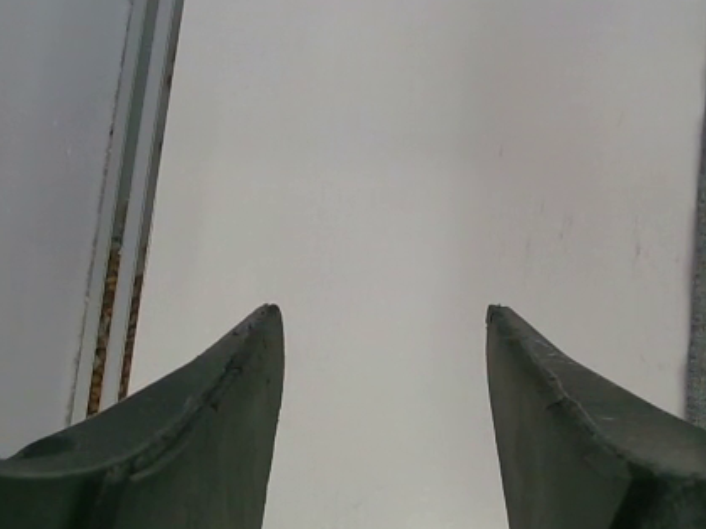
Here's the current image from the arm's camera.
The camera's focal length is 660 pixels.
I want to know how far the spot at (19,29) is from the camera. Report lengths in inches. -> It's about 14.1 inches away.
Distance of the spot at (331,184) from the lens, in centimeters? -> I'd say 34.1 centimeters.
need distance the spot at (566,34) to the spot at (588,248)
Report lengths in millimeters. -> The distance is about 105 millimeters.
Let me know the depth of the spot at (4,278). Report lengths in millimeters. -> It's roughly 373 millimeters from the lens.
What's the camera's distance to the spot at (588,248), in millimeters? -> Close to 302 millimeters.
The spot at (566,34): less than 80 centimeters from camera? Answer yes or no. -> yes
